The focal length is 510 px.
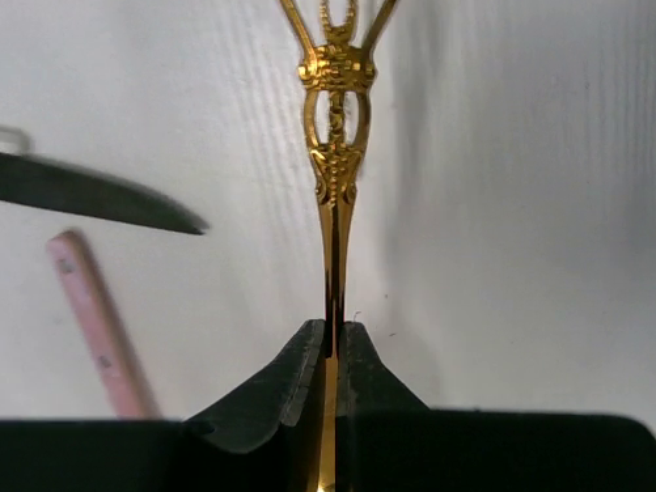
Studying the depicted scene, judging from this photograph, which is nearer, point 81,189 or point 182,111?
point 182,111

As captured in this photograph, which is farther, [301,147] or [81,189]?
[81,189]

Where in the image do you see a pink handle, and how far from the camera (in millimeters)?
(94, 327), 224 millimeters

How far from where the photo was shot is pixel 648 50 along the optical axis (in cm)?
13.3

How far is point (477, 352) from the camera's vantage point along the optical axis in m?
0.189

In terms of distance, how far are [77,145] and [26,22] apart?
0.040 metres

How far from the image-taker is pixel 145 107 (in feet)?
0.573

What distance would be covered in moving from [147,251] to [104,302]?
0.037 meters

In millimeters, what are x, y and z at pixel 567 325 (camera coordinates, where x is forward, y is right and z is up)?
(175, 85, -28)

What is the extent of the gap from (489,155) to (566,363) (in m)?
0.085

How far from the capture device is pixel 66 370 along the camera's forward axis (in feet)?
0.817

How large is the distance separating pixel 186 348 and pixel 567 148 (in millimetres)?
168

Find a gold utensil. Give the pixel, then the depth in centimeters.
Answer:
(337, 123), 11.9 centimeters

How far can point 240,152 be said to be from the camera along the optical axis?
174 mm

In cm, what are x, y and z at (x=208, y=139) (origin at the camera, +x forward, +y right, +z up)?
(17.5, -4.0, 3.5)

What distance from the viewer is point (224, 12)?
0.155 m

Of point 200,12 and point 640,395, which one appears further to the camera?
point 640,395

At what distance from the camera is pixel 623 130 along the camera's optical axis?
0.143 metres

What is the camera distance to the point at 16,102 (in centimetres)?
18.6

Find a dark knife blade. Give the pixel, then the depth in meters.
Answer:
[70,190], 0.195 meters
